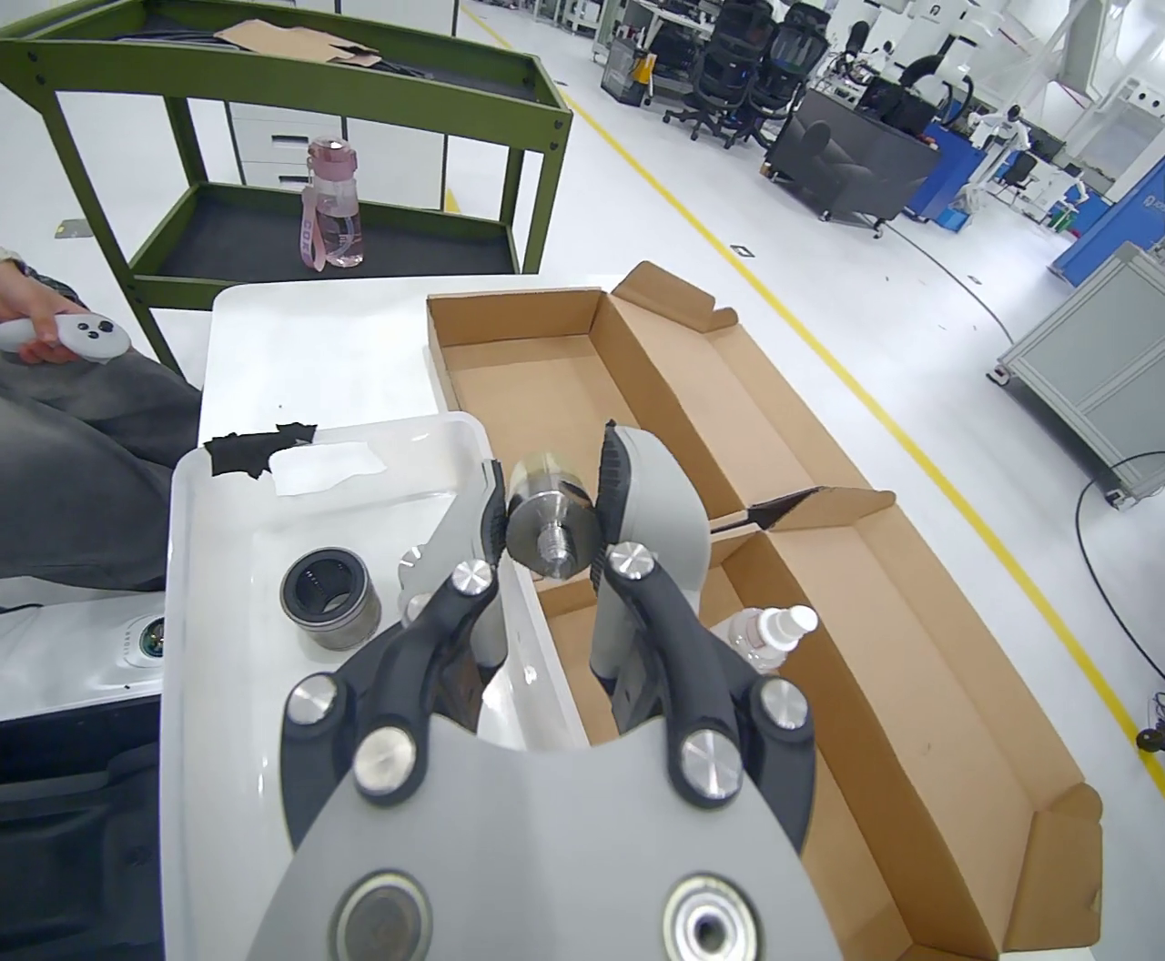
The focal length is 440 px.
Q: Okay, and how long is the pink bottle at [329, 205]?
(a) 18 inches (b) 8 inches (c) 38 inches (d) 81 inches
A: (b)
Q: Along the viewing direction, how far away is the green cart at [298, 75]?
(a) 5 inches (b) 39 inches (c) 19 inches (d) 10 inches
A: (c)
Q: I need the width of the pink bottle at [329, 205].
(a) 4 inches (b) 6 inches (c) 14 inches (d) 9 inches
A: (a)
Q: What distance is there between the threaded stud at [545, 519] and the green cart at [298, 75]?
(a) 43 inches (b) 17 inches (c) 27 inches
A: (c)
